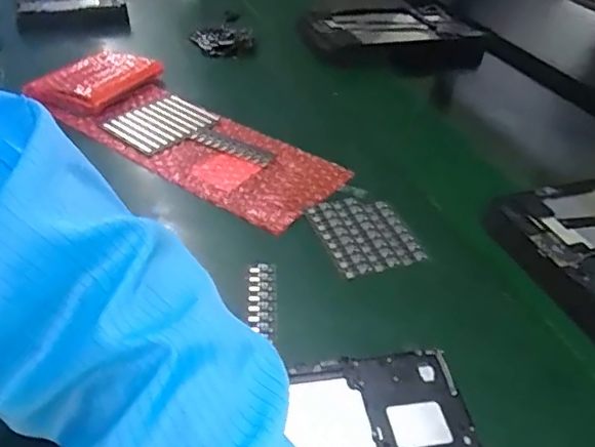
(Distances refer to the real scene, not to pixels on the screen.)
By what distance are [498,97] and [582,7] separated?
455 millimetres

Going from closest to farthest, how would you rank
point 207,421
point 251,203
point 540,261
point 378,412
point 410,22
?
point 207,421
point 378,412
point 540,261
point 251,203
point 410,22

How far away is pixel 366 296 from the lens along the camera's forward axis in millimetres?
434

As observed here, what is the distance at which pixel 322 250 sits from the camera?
1.515 ft

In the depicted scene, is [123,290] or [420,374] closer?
[123,290]

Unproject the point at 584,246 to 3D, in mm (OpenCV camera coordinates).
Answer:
(222, 18, 446)

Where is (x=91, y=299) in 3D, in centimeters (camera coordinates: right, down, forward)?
(-9.1, 3.4, 25.6)

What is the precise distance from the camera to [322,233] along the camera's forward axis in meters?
0.479

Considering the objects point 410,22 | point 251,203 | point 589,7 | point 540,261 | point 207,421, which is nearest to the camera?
point 207,421

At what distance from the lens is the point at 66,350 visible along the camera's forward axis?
0.255 m

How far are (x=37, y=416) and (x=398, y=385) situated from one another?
0.649ft

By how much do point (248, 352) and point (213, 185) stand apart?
294mm

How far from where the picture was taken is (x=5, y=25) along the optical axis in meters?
0.820

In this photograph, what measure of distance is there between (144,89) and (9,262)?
1.588 ft

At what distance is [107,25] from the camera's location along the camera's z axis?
2.831ft

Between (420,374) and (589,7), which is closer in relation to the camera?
(420,374)

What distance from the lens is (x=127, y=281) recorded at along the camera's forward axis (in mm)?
253

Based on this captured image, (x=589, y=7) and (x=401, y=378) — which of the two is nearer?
(x=401, y=378)

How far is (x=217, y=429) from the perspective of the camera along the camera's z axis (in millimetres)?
237

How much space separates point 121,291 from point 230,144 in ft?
1.159

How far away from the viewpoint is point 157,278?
0.261m

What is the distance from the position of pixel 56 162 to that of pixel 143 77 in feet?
1.452

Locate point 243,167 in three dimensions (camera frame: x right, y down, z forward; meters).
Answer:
(-0.051, -0.053, 0.547)
